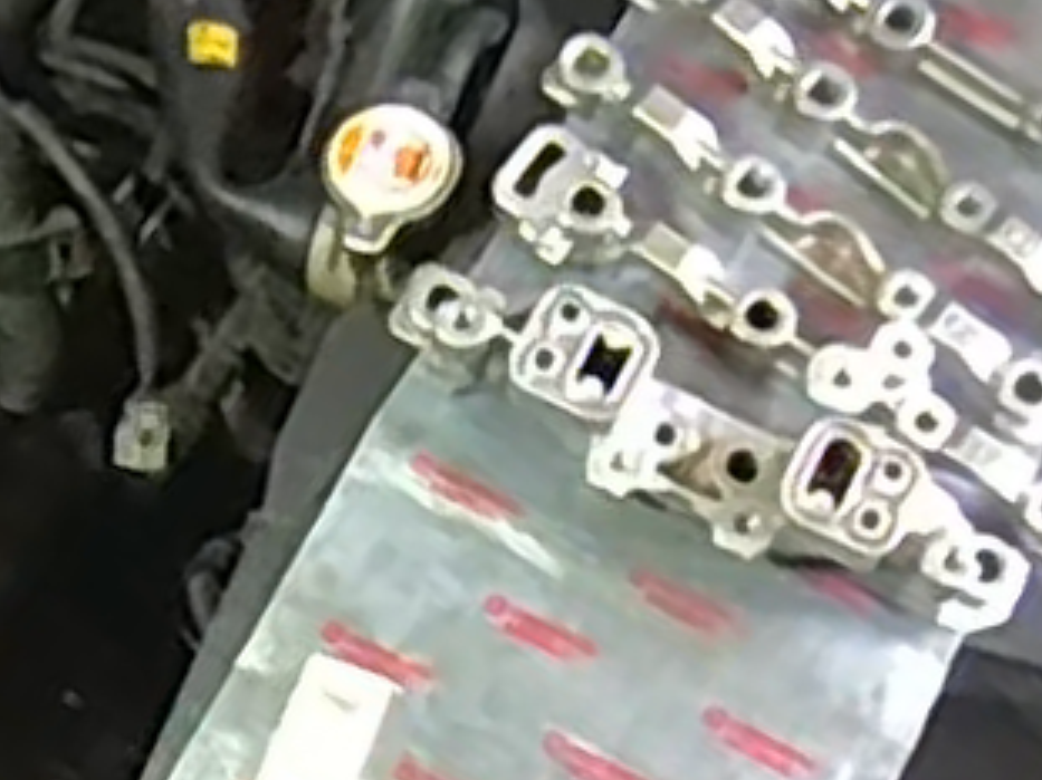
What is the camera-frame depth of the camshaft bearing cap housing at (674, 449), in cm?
55.2
